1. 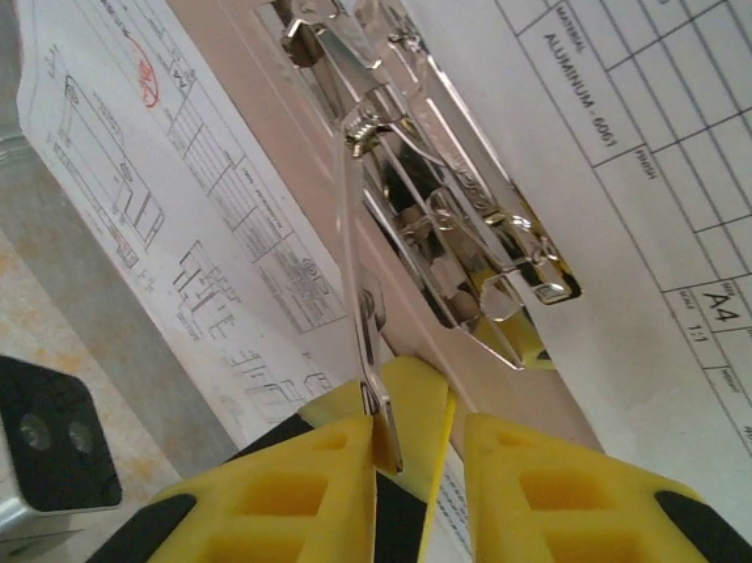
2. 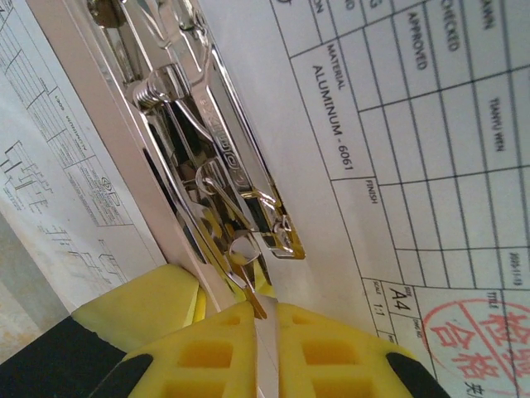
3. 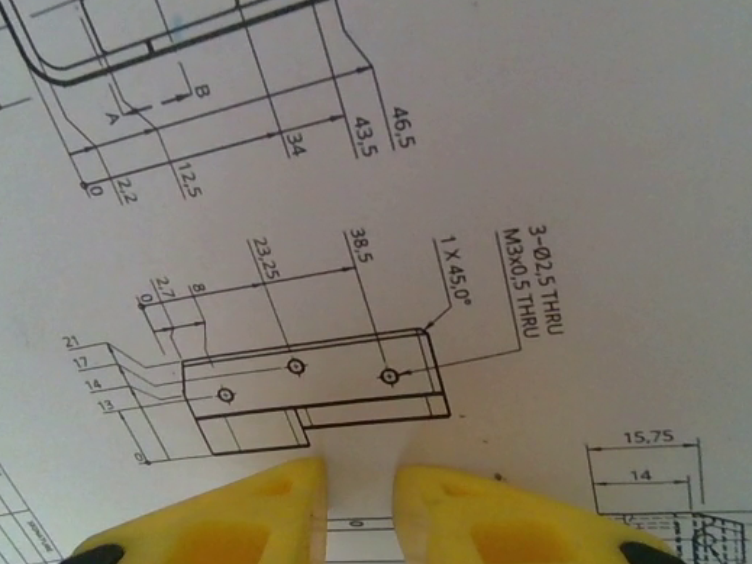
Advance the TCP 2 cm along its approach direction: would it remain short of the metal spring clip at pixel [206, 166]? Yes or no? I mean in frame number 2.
No
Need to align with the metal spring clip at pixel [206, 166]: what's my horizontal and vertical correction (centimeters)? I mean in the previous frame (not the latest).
1.6 to the left and 4.3 up
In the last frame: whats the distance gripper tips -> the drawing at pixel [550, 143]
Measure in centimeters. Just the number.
6.1
